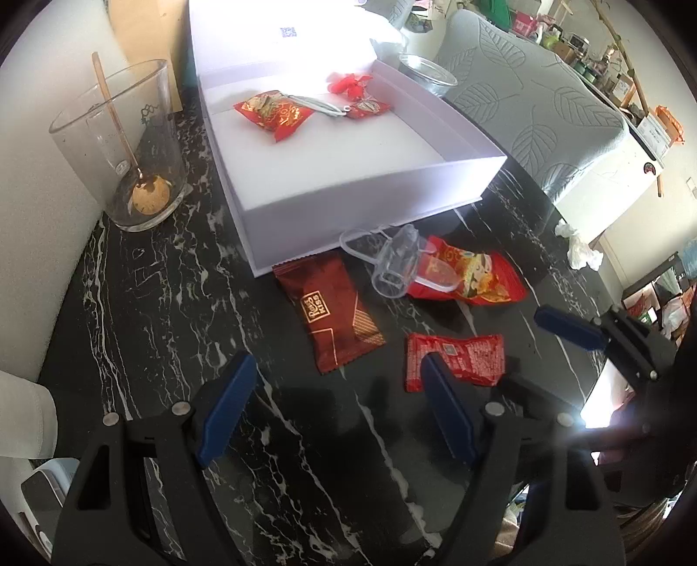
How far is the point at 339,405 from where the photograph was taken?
0.135 m

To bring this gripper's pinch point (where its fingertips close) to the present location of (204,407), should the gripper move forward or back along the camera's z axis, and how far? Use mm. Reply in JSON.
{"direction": "back", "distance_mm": 59}

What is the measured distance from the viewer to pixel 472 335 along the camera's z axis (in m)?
0.167

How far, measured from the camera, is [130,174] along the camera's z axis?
0.118 meters

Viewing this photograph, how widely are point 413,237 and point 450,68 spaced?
527mm

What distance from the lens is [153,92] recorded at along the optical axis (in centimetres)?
9.2

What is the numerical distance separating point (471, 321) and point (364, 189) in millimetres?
117

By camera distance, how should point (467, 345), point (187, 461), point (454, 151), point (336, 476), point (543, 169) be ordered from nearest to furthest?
point (187, 461), point (336, 476), point (467, 345), point (454, 151), point (543, 169)

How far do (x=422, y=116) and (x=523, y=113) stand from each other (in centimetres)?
31.0

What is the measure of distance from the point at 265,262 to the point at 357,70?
0.290 m

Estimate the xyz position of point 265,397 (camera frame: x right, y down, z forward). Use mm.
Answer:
(-40, 64, 131)

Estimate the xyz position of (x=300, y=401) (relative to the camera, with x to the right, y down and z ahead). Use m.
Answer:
(-0.021, 0.066, 0.133)

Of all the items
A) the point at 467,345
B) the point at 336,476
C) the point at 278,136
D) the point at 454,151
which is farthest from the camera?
the point at 454,151

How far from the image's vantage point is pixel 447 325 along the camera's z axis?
0.167 metres

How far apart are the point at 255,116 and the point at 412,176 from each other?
170 mm

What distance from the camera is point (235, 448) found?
115mm

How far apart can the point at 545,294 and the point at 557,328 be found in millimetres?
81

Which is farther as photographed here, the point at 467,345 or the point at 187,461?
the point at 467,345

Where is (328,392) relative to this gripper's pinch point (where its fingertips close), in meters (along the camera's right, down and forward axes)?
(-0.006, 0.028, 0.008)

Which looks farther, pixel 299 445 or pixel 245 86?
pixel 245 86

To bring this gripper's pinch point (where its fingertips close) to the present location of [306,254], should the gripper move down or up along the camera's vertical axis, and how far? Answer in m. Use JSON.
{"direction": "up", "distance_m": 0.051}

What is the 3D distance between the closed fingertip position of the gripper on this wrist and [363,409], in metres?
0.040

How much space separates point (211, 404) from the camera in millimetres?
73

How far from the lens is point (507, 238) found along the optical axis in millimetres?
218

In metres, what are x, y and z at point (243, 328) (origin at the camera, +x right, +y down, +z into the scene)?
(-0.055, 0.028, 0.147)

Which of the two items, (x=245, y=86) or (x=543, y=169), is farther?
(x=543, y=169)

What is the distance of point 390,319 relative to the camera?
0.536 ft
